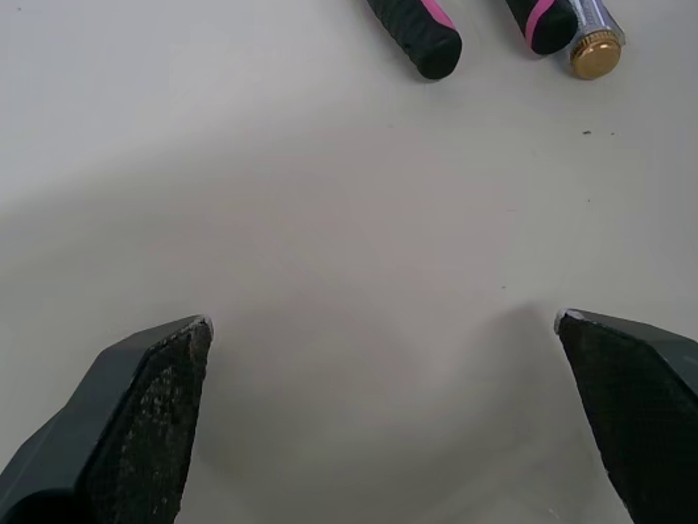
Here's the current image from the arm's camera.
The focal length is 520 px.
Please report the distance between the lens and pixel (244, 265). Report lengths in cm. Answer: 11.1 cm
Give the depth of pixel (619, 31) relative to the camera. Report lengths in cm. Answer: 14.1 cm
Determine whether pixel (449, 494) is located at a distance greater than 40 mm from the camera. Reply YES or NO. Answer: YES
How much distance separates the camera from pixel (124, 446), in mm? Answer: 62 mm
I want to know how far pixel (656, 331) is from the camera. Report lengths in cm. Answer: 8.0 cm
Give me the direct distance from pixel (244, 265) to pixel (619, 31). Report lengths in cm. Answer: 11.8 cm
